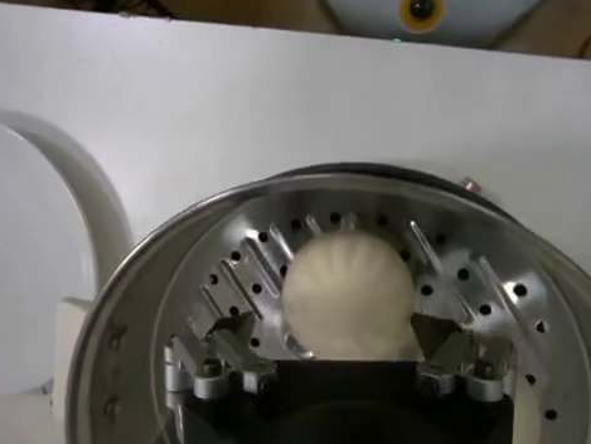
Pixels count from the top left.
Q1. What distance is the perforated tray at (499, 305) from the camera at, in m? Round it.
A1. The depth is 0.24 m.

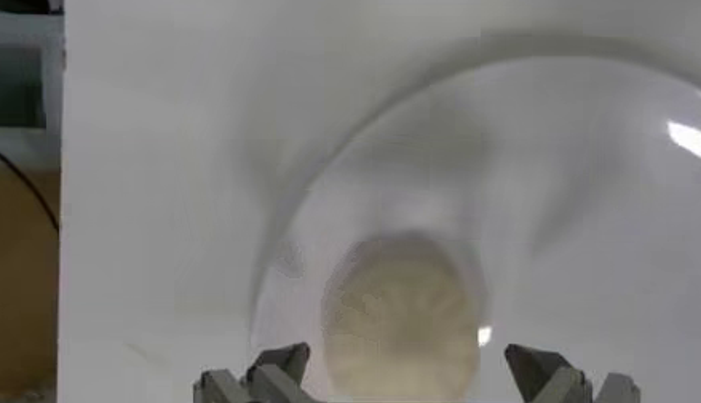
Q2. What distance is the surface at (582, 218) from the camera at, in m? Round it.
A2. The depth is 0.28 m.

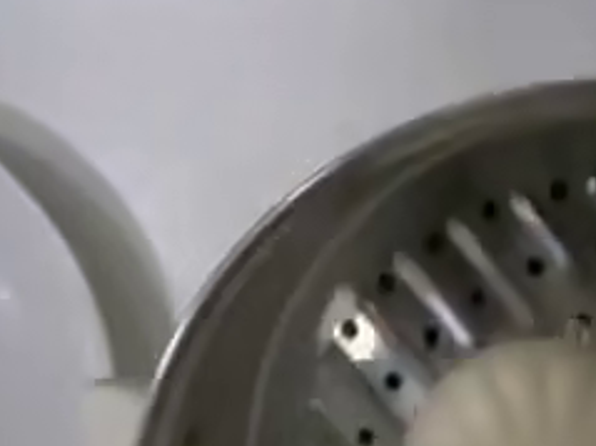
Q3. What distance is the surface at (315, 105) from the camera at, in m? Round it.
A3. The depth is 0.45 m.

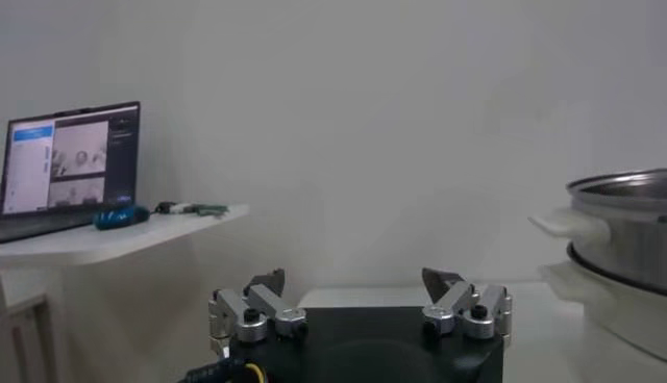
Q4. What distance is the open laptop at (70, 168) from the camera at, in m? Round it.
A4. The depth is 0.78 m.

